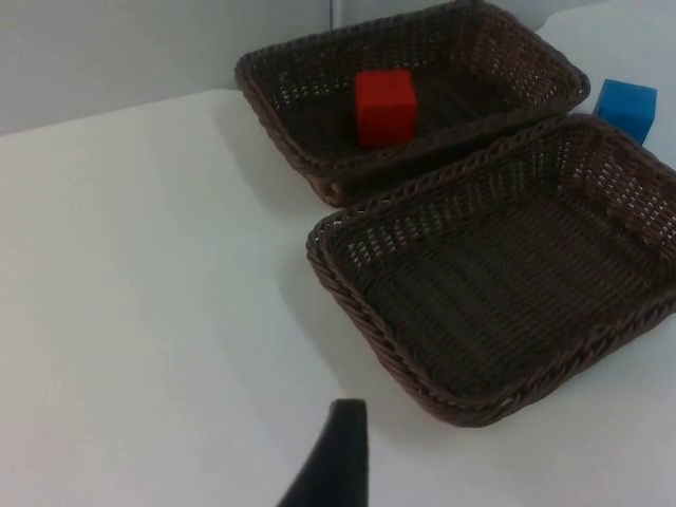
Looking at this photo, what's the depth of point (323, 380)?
Depth: 466 millimeters.
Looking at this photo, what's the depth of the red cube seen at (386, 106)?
Depth: 566 millimeters.
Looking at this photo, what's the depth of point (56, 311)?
Depth: 504 millimeters.
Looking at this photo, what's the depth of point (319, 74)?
Depth: 642 millimeters.
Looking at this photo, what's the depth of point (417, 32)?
Depth: 663 millimeters.
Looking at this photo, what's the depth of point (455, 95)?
Depth: 663 millimeters.
